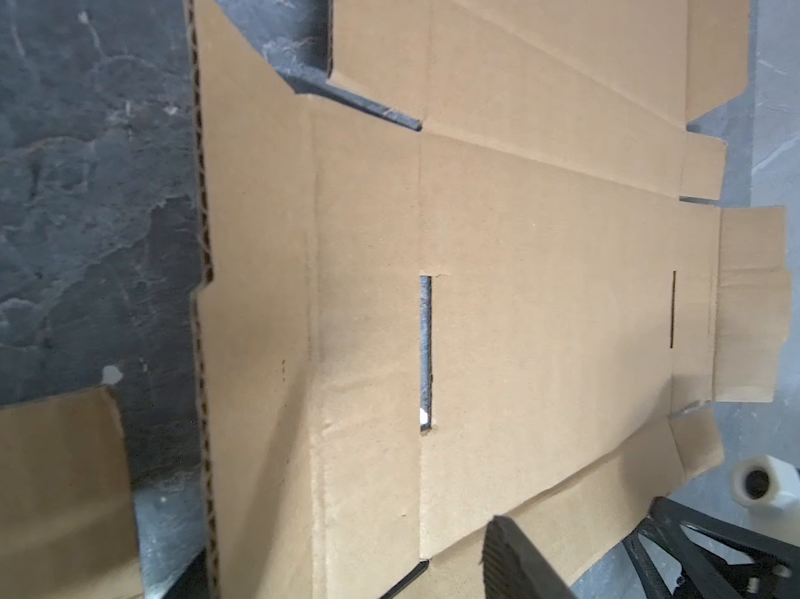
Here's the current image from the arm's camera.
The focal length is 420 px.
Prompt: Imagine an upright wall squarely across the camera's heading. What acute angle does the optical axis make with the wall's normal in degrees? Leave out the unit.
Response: 48

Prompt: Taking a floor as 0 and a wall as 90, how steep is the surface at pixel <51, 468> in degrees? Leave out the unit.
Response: 1

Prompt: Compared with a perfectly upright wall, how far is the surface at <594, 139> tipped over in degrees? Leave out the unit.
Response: 90

